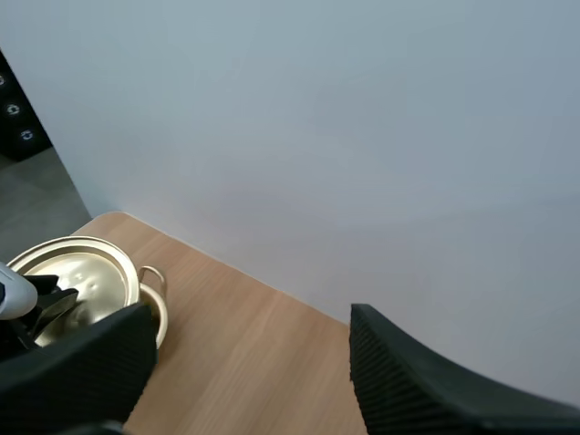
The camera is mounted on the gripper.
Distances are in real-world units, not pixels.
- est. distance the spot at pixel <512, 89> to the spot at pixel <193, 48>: 32.0 cm.
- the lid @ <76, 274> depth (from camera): 42.8 cm.
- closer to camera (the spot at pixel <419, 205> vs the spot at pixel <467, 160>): The spot at pixel <467, 160>.
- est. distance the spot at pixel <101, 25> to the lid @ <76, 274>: 31.1 cm.
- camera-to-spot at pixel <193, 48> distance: 39.6 cm.
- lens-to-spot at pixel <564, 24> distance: 23.7 cm.
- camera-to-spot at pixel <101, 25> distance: 44.3 cm.
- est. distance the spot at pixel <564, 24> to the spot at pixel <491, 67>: 4.7 cm.
